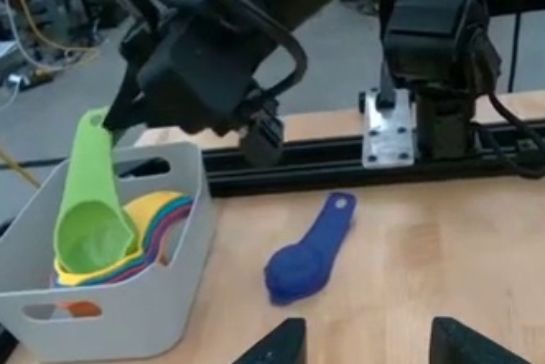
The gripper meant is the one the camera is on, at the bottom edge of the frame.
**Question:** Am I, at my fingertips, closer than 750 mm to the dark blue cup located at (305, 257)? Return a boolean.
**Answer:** True

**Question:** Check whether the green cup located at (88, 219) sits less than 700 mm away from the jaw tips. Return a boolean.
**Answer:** True

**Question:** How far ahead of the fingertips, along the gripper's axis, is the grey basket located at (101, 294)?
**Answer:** About 222 mm

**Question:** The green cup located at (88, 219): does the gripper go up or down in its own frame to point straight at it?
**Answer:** Down

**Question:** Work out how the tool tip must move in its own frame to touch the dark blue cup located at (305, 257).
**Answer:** 22 mm to the left, 90 mm down, 307 mm forward

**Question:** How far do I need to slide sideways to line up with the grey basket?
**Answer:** 153 mm to the left

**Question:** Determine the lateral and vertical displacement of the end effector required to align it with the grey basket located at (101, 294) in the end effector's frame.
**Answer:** 153 mm to the left, 85 mm down

